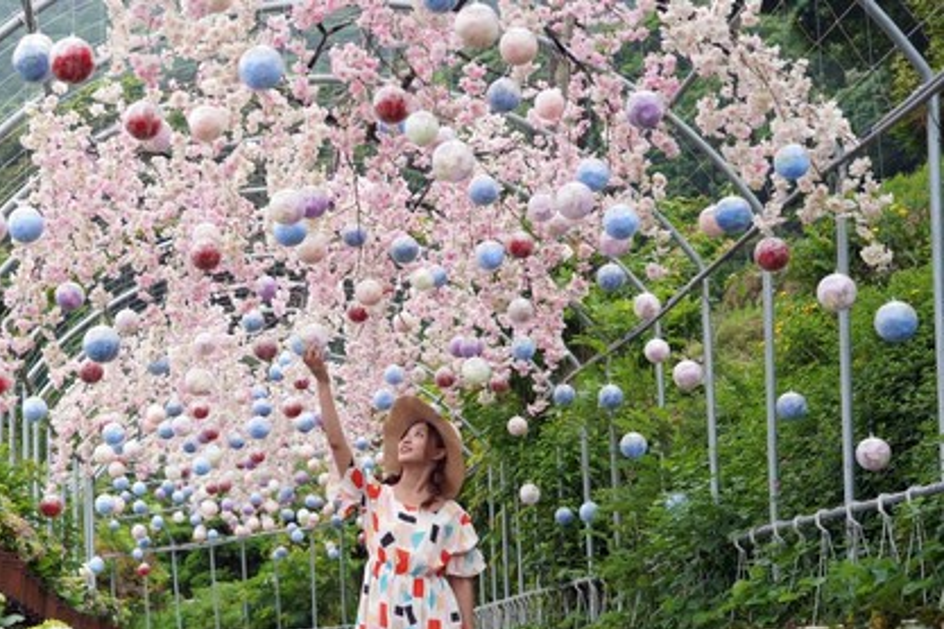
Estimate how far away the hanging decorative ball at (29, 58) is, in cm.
489.1
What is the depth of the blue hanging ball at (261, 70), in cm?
478.5
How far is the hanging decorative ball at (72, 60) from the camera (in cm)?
455.7
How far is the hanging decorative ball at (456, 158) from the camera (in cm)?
507.4
